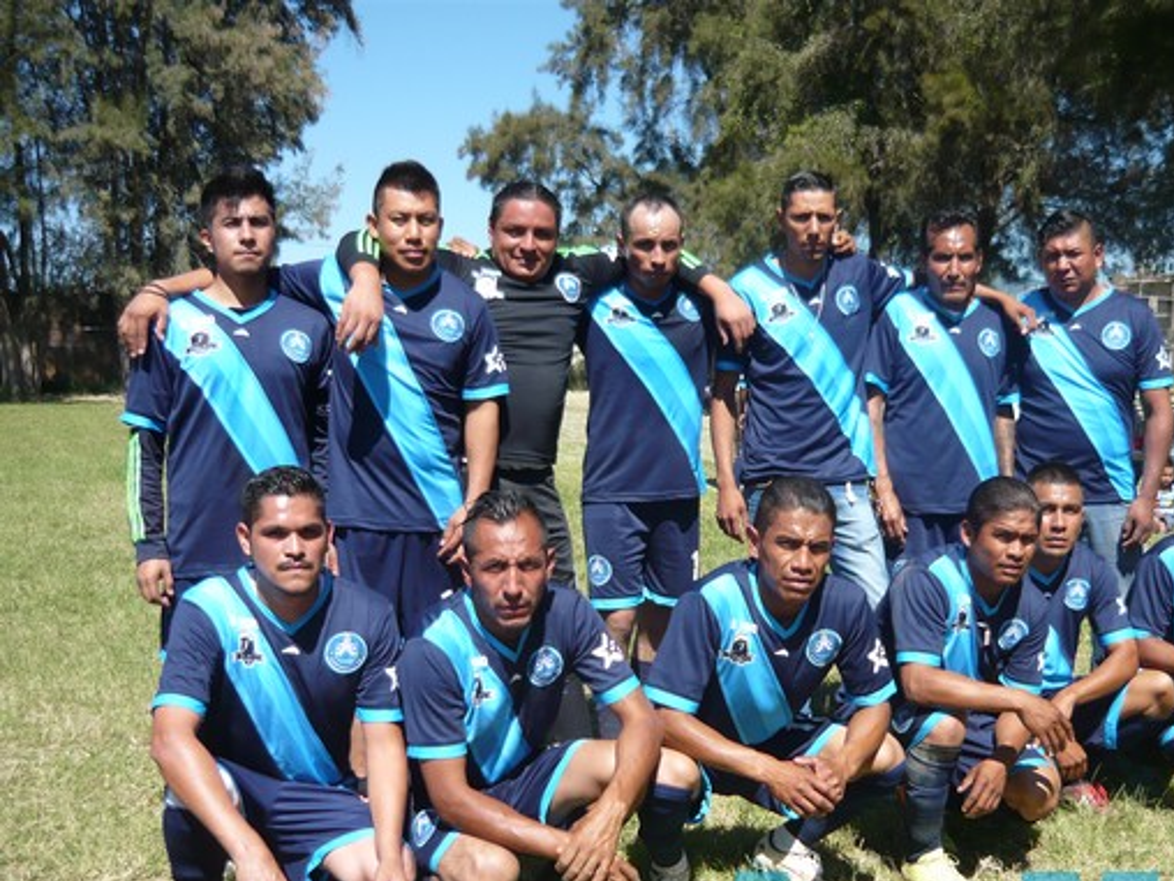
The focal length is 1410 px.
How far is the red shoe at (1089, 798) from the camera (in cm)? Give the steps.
Edge pixels: (1061, 793), (1109, 798)
True span across the line of sight ≈ 13.3 cm
Span in pixels = √((1109 - 1061)² + (798 - 793)²) = 48 px
Distance from the camera = focal length × true span / span in pixels = 1410 × 13.3 / 48 = 390.7 cm
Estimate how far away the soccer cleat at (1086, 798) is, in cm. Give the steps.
Edge pixels: (1061, 792), (1109, 798)
True span across the line of sight ≈ 13.3 cm
Span in pixels = √((1109 - 1061)² + (798 - 792)²) = 48 px
Distance from the camera = focal length × true span / span in pixels = 1410 × 13.3 / 48 = 390.7 cm
